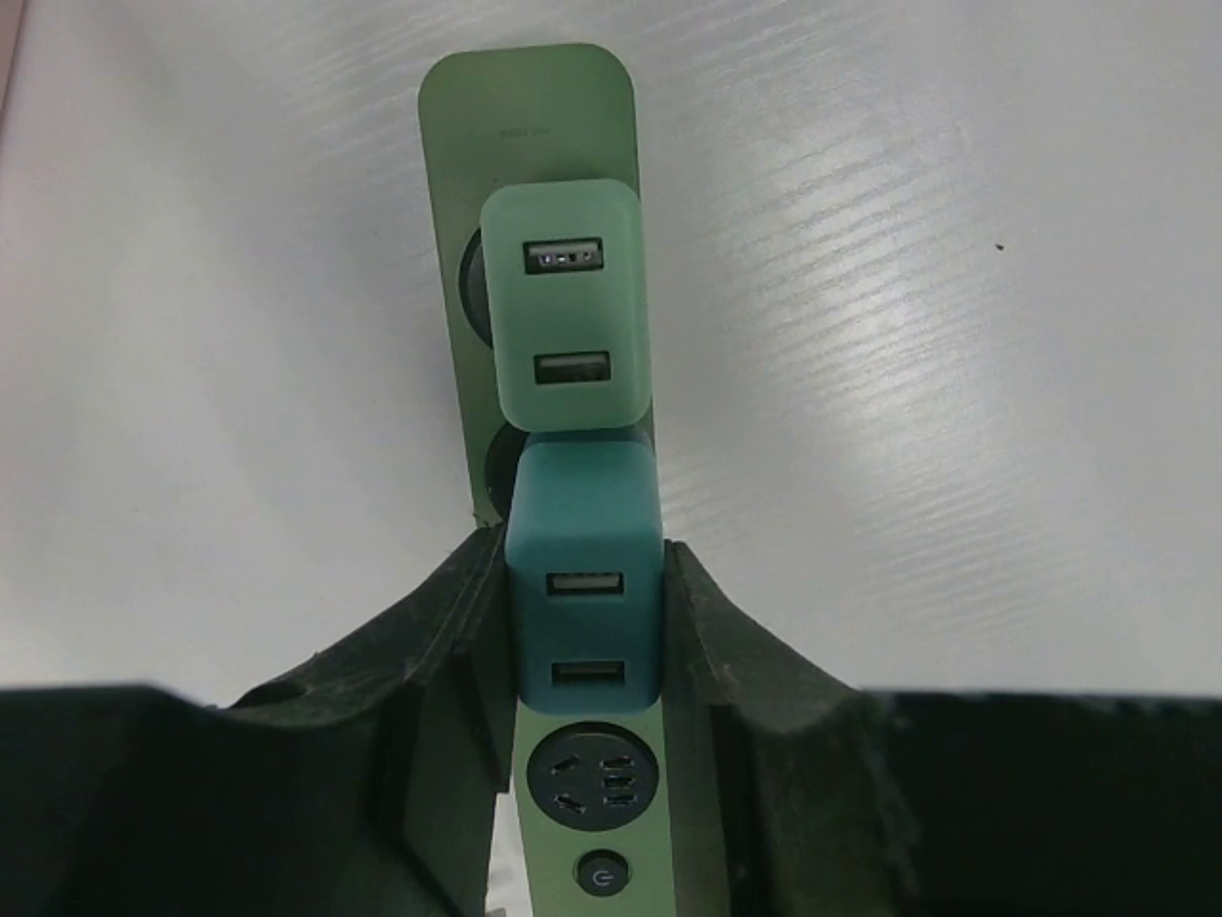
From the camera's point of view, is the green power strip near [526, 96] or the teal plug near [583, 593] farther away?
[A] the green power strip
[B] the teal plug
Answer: A
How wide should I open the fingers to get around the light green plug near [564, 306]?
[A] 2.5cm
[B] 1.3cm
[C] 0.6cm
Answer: A
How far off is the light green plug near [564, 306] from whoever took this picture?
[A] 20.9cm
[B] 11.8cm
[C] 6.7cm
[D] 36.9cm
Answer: B
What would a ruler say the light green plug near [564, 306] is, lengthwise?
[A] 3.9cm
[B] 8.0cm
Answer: A
